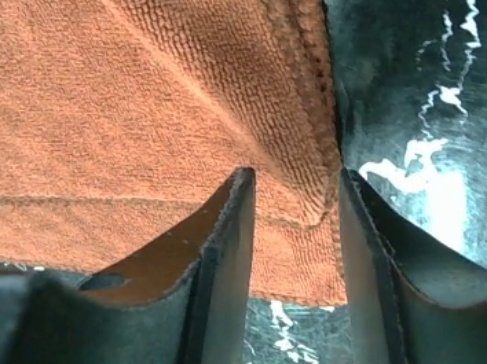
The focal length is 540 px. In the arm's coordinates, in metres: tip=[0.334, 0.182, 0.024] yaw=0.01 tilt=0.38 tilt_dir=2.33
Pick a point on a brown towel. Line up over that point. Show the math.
Brown towel: at (90, 15)
Spot straight below the gripper: (303, 160)
Offset right in the picture ≈ -0.062 m
Offset up in the picture ≈ 0.039 m
Picture right, in the arm's axes = (cos(yaw), sin(yaw)) = (cos(0.01), sin(0.01)) = (1.000, 0.010)
Picture up, in the arm's axes = (-sin(yaw), cos(yaw)) = (-0.010, 1.000)
Move = offset right × picture right + offset up × picture up = -0.062 × (1.000, 0.010) + 0.039 × (-0.010, 1.000) = (-0.062, 0.038) m
Target = tip + move = (0.334, 0.182) + (-0.062, 0.038) = (0.272, 0.220) m
Distance to move = √((-0.062)² + 0.038²) = 0.073 m
Already lined up (within 0.02 m)? 0.073 ≥ 0.02, so no
